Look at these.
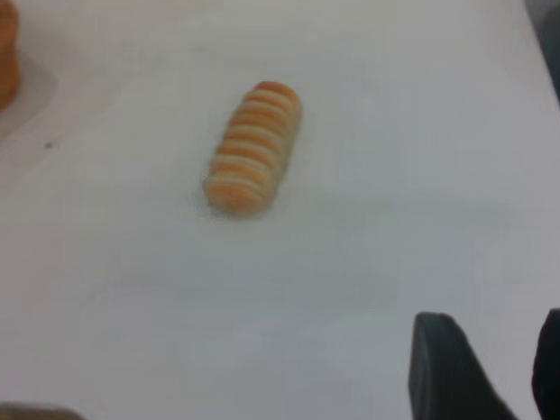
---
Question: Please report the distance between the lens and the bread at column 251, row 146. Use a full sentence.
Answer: From the look of it, the bread at column 251, row 146 is 48.0 centimeters from the camera.

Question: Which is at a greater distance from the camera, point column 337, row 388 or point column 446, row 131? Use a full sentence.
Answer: Out of point column 337, row 388 and point column 446, row 131, the one further from the camera is point column 446, row 131.

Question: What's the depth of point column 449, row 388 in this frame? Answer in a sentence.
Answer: The camera's distance to point column 449, row 388 comes out to 9.2 centimeters.

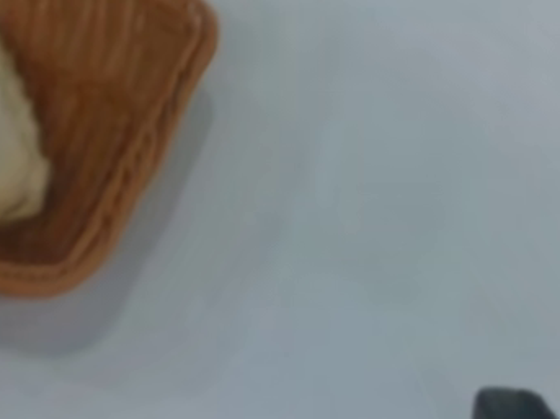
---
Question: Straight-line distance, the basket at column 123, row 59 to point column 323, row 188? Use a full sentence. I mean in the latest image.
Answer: The 3D distance between the basket at column 123, row 59 and point column 323, row 188 comes to 14.0 centimeters.

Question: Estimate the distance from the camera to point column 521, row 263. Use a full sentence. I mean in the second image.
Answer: The range from the camera to point column 521, row 263 is 59.0 centimeters.

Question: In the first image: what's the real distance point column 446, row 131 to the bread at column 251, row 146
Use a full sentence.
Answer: From point column 446, row 131 to the bread at column 251, row 146 it is 20.3 centimeters.

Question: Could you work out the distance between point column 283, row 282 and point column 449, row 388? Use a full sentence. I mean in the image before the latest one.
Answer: In the real scene, point column 283, row 282 and point column 449, row 388 are separated by 37.0 centimeters, point to point.

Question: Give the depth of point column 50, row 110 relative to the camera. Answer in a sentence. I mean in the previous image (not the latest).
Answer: The camera's distance to point column 50, row 110 comes out to 55.3 centimeters.

